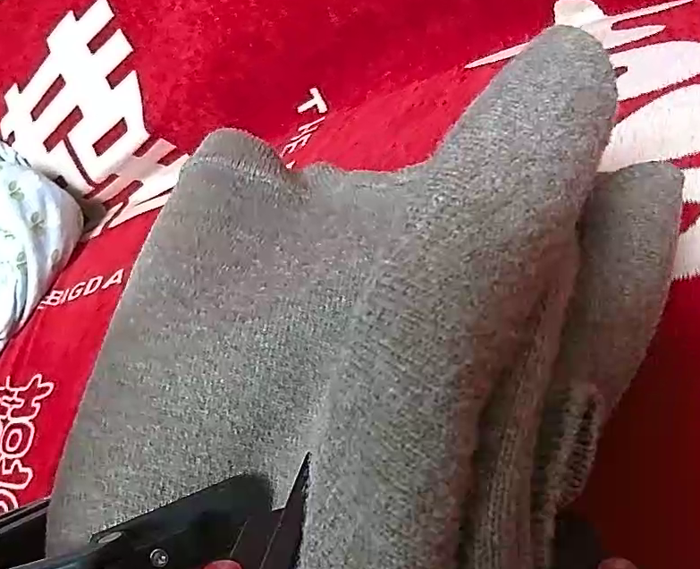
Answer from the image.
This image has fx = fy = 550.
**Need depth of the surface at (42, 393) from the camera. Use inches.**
About 18.9 inches

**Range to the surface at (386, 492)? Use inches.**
About 3.0 inches

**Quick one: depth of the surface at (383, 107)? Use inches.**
About 16.4 inches

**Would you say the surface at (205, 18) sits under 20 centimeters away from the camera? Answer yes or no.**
No

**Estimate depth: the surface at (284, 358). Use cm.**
About 16.3 centimeters

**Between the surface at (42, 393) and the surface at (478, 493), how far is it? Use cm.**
About 52.2 centimeters

